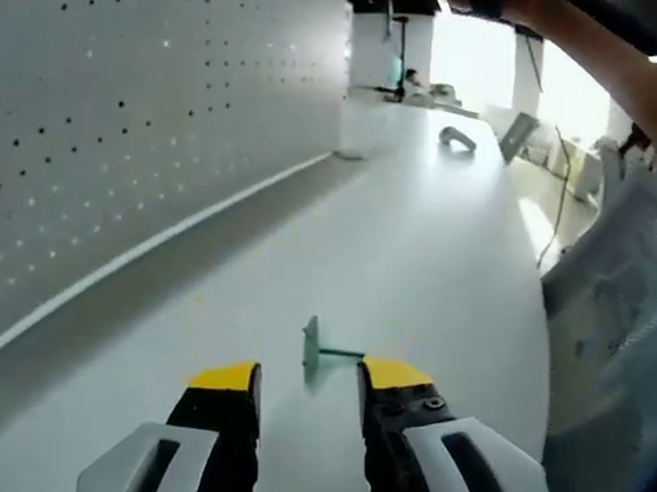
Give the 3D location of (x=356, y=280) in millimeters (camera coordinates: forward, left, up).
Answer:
(235, -24, -30)

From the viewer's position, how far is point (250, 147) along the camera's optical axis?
333 millimetres

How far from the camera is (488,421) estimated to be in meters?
0.128

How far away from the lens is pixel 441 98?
3.099 metres

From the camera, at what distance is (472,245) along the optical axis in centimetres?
29.2

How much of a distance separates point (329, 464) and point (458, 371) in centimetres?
10.4

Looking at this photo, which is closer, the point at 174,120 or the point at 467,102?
the point at 174,120

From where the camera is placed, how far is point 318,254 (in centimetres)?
26.2

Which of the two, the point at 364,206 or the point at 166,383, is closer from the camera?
the point at 166,383

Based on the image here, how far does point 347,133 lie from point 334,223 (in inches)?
19.00

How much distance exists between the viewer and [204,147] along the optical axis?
26.8 cm

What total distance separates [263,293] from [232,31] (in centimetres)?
28.2

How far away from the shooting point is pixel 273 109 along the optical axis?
0.339 meters

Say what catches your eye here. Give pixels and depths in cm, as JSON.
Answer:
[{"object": "small green metal hook assembly", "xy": [318, 353], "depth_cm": 17.1}, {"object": "white bench", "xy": [432, 253], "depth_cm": 27.6}, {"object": "white perforated mounting plate", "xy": [132, 96], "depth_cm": 17.0}]

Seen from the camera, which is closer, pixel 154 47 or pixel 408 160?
pixel 154 47

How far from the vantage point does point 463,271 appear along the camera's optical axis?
0.828ft

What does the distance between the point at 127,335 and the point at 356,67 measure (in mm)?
5529

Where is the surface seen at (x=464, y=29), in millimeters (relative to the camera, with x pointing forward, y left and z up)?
(3478, -2658, 3921)
